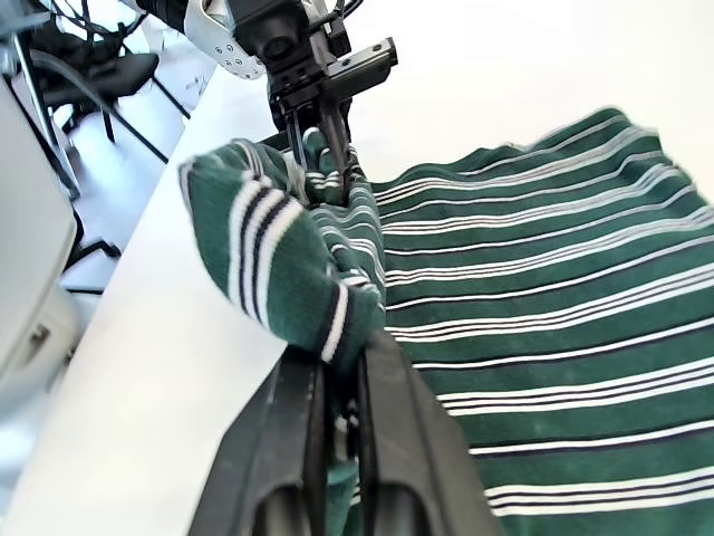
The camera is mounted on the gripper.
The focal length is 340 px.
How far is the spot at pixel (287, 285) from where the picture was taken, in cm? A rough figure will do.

7 centimeters.

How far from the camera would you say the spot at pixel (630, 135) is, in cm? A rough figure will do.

25 centimeters.

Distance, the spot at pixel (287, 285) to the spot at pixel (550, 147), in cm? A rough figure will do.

29 centimeters.

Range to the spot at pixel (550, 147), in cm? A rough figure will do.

27 centimeters.

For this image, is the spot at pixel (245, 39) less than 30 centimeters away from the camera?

Yes.

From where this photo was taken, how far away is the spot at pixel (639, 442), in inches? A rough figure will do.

6 inches.

